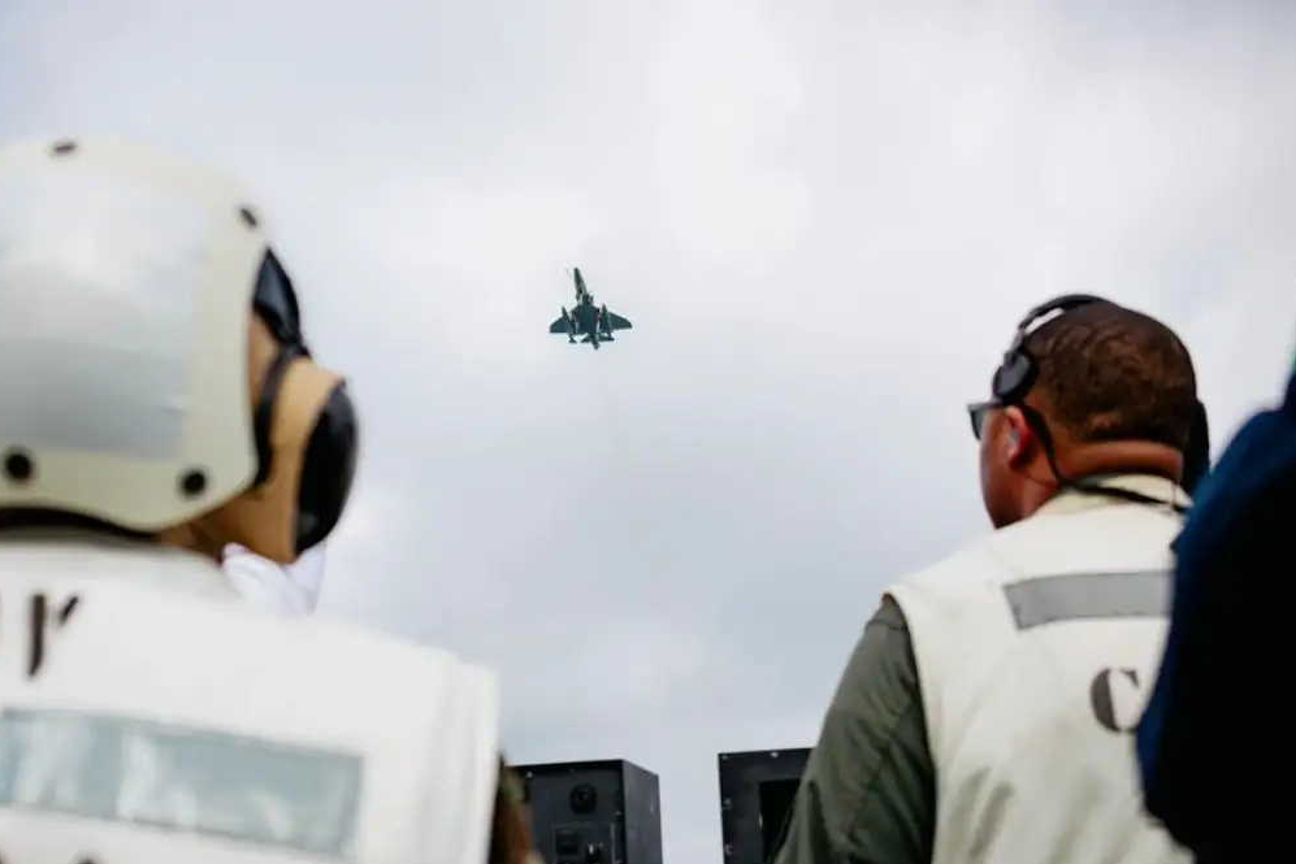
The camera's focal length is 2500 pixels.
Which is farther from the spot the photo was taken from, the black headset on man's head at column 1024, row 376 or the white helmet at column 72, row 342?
The black headset on man's head is further.

